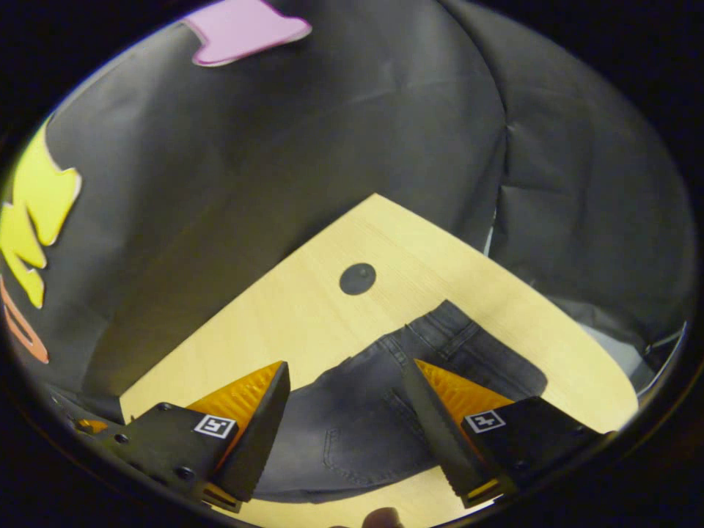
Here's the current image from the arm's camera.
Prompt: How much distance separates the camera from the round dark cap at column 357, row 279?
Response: Around 0.336 m.

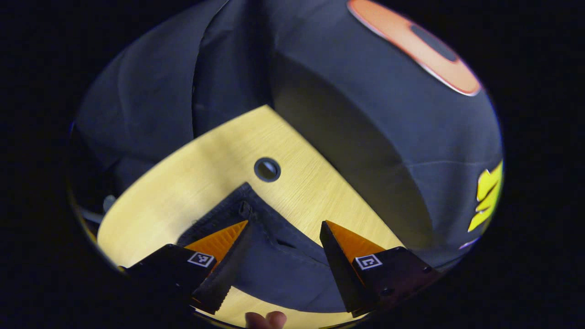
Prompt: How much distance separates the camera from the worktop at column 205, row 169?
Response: Around 0.283 m.

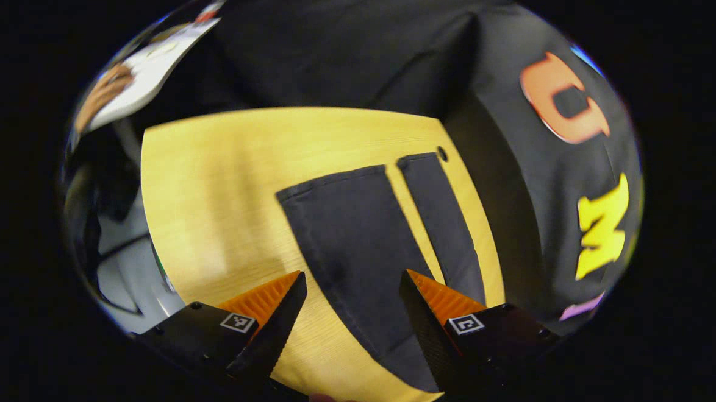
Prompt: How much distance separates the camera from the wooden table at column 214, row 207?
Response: Around 0.182 m.

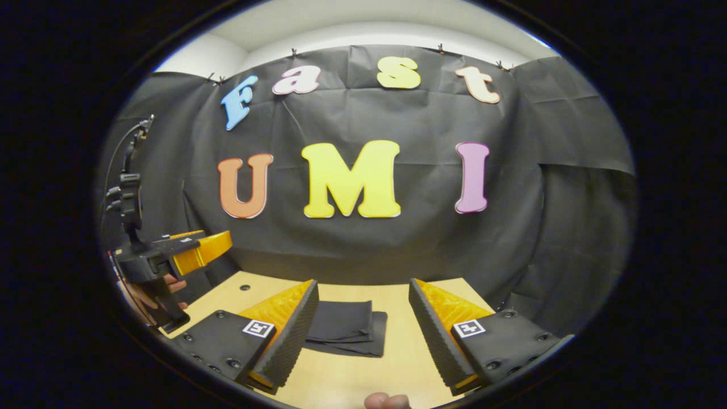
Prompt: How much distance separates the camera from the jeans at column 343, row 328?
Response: Around 0.490 m.

